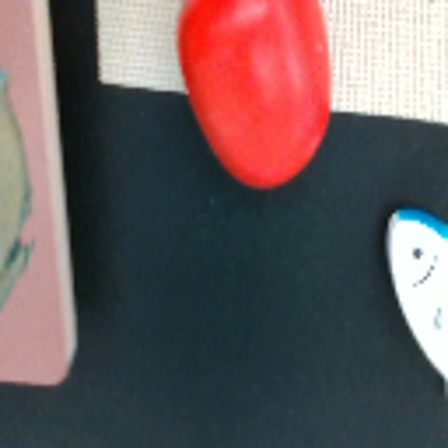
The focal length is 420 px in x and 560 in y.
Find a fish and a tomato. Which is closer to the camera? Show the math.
Fish: at (414, 239), depth ~ 19.1 cm
Tomato: at (257, 75), depth ~ 14.6 cm
Comparison: 14.6 < 19.1
Answer: tomato
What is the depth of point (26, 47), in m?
0.139
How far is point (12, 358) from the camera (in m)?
0.184
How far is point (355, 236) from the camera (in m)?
0.199
